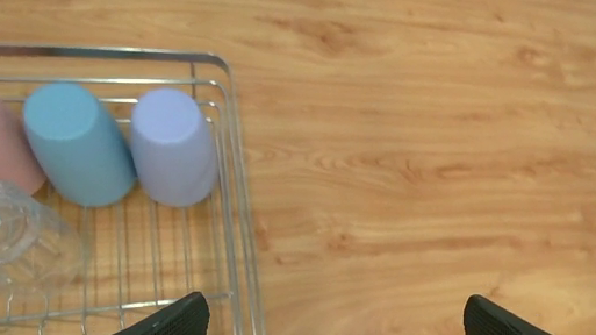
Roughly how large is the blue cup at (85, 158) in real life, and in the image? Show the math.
Actual size ≈ 11.7 cm
Edge pixels: (46, 85), (110, 203)
Apparent size = √((110 - 46)² + (203 - 85)²) = 134 px
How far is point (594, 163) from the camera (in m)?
0.646
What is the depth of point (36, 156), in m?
0.365
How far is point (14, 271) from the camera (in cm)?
33.6
